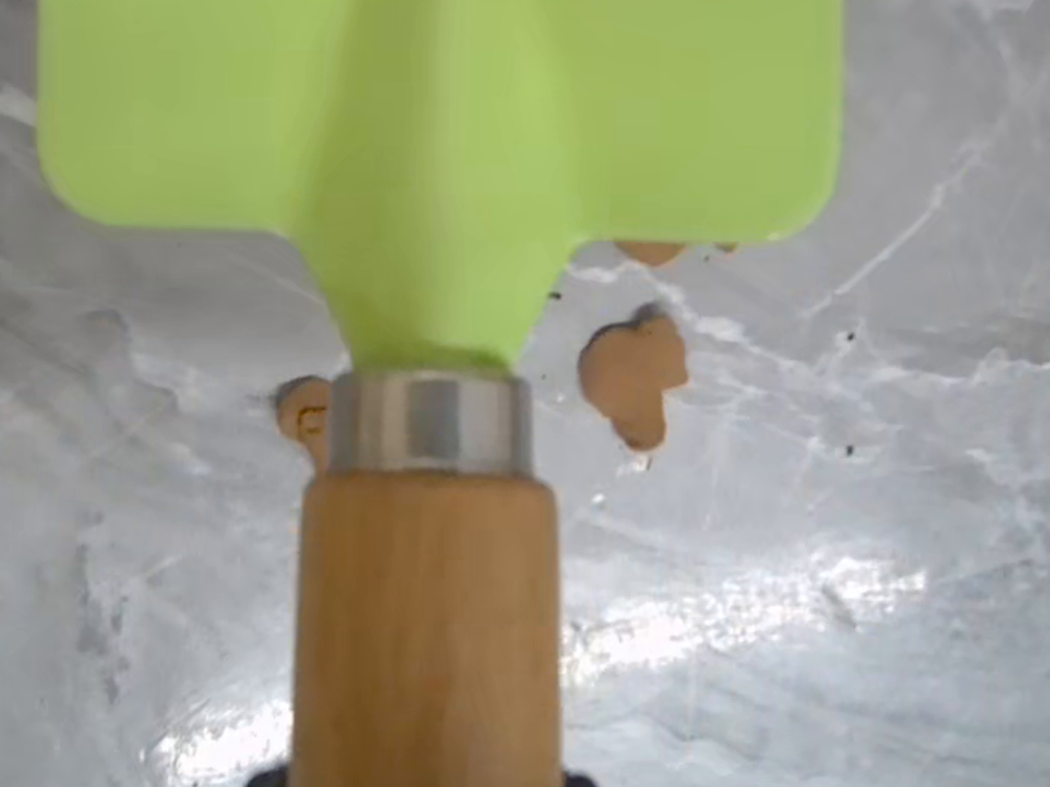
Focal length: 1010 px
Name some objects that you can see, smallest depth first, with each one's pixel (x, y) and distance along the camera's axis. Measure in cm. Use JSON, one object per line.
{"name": "brown clay piece", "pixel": [302, 406], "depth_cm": 21.2}
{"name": "brown clay piece", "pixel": [627, 370], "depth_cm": 22.1}

